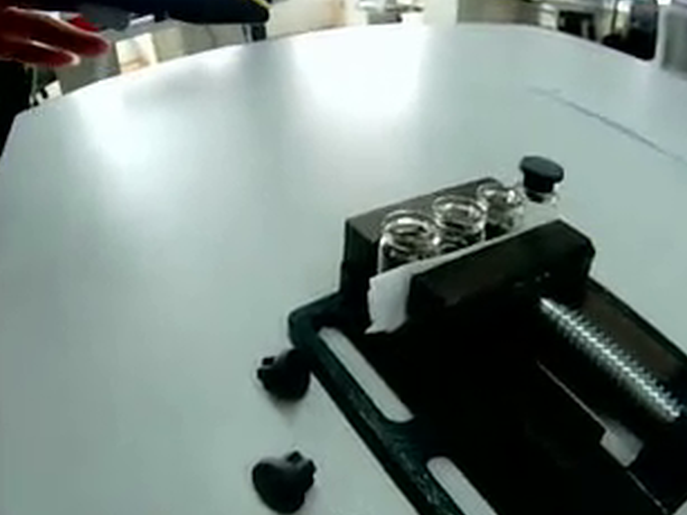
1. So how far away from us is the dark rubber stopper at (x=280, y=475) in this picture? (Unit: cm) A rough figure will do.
14 cm
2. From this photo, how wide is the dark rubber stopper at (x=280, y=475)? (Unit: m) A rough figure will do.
0.02 m
